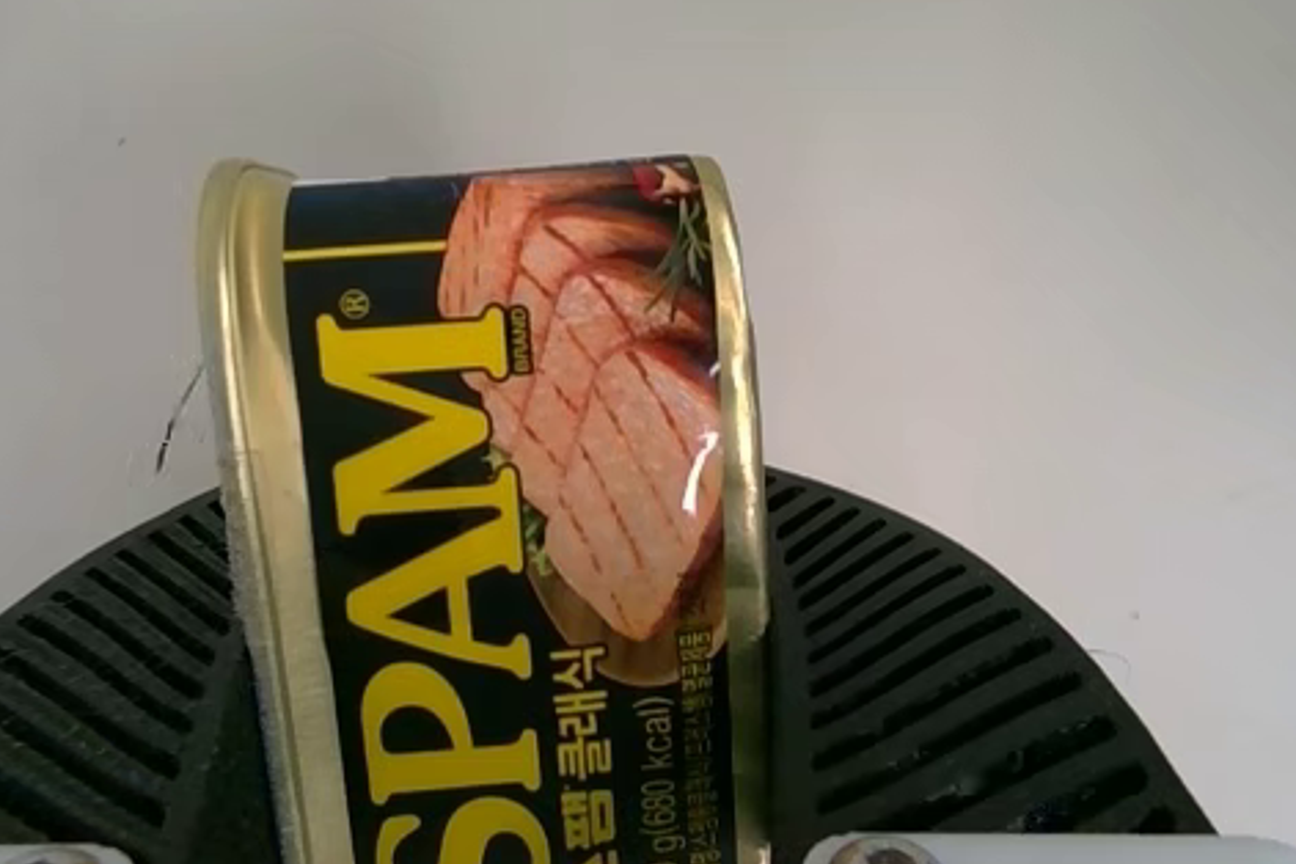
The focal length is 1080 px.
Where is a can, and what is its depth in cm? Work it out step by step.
Location: (485, 389)
Endpoints: (242, 616), (763, 548)
Span in the image = √((763 − 242)² + (616 − 548)²) = 525 px
Real span ≈ 4.7 cm
Distance from the camera = focal length × real span / span in the image = 1080 × 4.7 / 525 = 9.7 cm
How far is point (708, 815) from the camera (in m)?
0.100
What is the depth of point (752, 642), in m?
0.099
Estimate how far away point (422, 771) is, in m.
0.097
